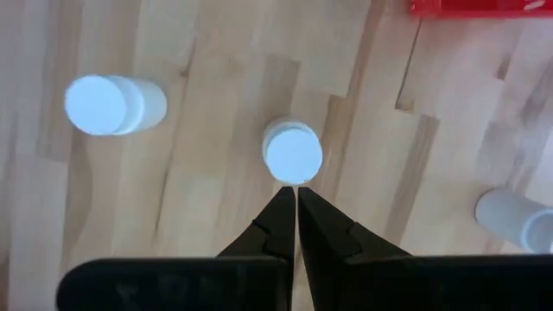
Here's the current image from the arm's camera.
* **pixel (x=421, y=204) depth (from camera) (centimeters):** 26.3
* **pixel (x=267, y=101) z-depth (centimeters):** 23.9
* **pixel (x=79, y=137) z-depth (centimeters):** 24.3
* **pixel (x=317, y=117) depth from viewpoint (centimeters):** 24.3
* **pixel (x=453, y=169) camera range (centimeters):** 25.5
